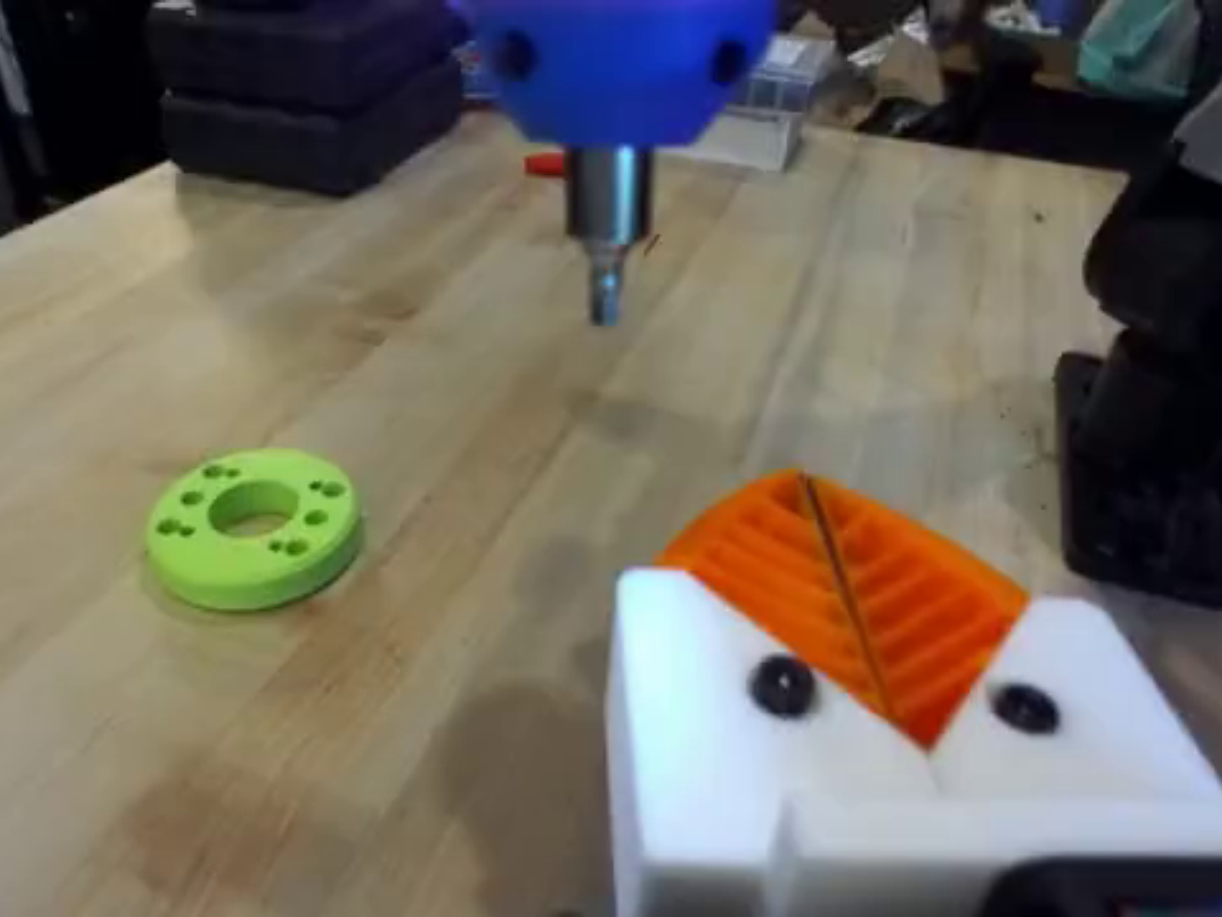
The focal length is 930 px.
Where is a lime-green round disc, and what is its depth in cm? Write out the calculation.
Position in the image: (230, 571)
Edge pixels: (147, 551), (357, 509)
Span in pixels = √((357 − 147)² + (551 − 509)²) = 214 px
Physical span ≈ 8.5 cm
Distance from the camera = focal length × physical span ÷ span in pixels = 930 × 8.5 ÷ 214 = 36.9 cm
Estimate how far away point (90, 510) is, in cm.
42.7
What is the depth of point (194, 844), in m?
0.300
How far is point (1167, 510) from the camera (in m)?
0.432
